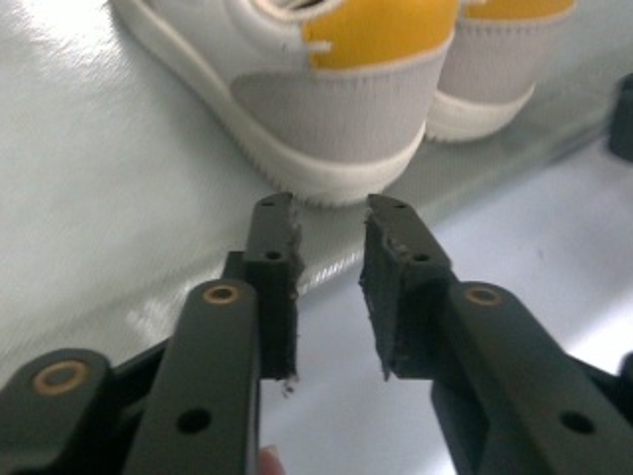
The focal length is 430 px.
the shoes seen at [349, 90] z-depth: 11.0 cm
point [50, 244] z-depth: 12.7 cm
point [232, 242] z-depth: 13.9 cm
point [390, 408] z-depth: 12.6 cm
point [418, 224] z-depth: 9.7 cm
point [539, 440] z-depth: 4.8 cm
